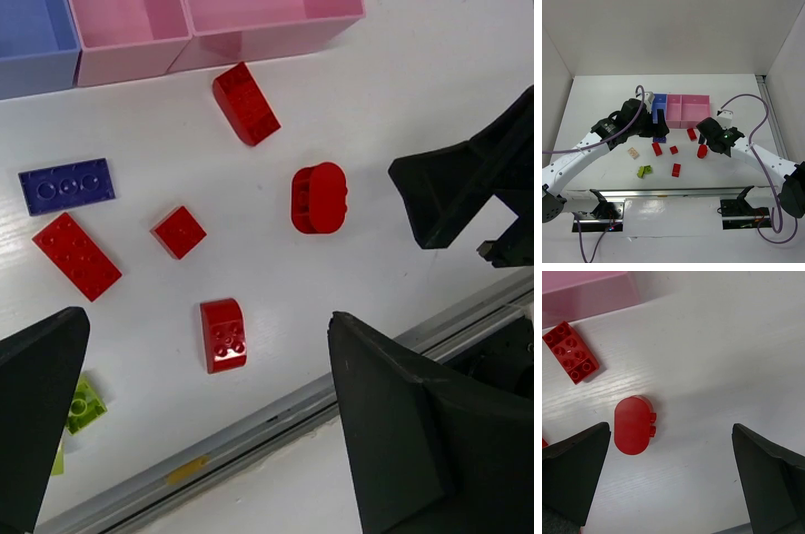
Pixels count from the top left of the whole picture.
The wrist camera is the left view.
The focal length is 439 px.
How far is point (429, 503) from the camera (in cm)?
7.5
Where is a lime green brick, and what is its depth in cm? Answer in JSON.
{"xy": [83, 406], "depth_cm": 33.0}
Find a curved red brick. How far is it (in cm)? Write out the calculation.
Pixel: (223, 334)
Opposite edges: (220, 300), (227, 370)
Apparent span = √((227 − 220)² + (370 − 300)²) = 70 px
Real span ≈ 6.0 cm
Distance from the camera = focal length × real span / apparent span = 439 × 6.0 / 70 = 37.6 cm
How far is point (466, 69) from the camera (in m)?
0.480
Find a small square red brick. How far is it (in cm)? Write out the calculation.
Pixel: (180, 231)
Opposite edges: (163, 246), (195, 220)
Apparent span = √((195 − 163)² + (246 − 220)²) = 41 px
Real span ≈ 3.3 cm
Distance from the camera = focal length × real span / apparent span = 439 × 3.3 / 41 = 35.3 cm
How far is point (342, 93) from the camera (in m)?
0.421
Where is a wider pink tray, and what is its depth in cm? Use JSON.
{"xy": [276, 39], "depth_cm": 34.2}
